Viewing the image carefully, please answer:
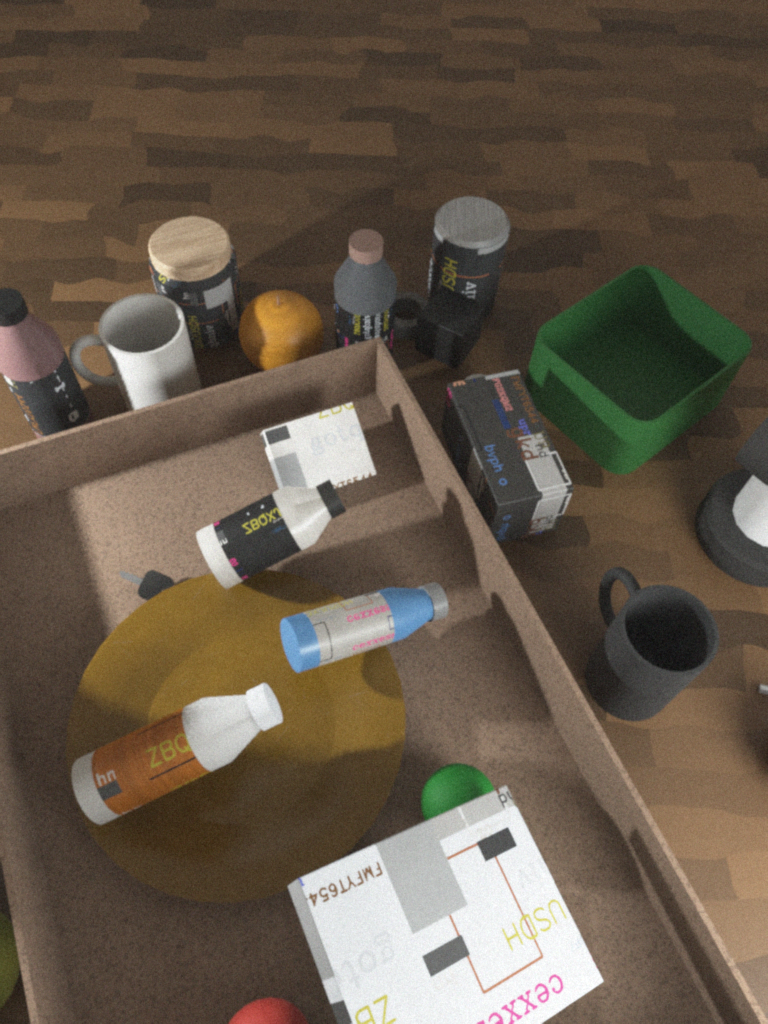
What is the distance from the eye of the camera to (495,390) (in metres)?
0.74

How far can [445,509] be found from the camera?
735mm

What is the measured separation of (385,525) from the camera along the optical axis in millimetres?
741

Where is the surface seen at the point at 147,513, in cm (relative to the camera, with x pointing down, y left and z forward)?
(0.1, 21.3, 74.0)

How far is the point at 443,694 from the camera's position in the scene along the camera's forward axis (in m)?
0.66

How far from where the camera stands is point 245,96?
42.25 inches

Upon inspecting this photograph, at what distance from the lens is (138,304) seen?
29.80 inches

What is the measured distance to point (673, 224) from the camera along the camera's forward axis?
38.16 inches

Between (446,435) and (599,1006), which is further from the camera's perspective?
(446,435)

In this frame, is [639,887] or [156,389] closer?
[639,887]

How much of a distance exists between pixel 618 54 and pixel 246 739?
1077 millimetres

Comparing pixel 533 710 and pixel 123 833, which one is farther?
pixel 533 710

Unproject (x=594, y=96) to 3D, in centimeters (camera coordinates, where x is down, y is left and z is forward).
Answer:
(-55.6, -28.2, 109.7)

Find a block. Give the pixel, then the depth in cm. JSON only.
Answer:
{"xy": [449, 327], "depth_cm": 80.5}

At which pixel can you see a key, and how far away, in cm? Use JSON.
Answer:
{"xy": [149, 583], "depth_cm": 68.9}

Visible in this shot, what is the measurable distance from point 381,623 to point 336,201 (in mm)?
573

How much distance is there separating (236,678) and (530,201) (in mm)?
668

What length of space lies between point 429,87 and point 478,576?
733mm

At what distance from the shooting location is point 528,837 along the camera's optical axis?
0.54m
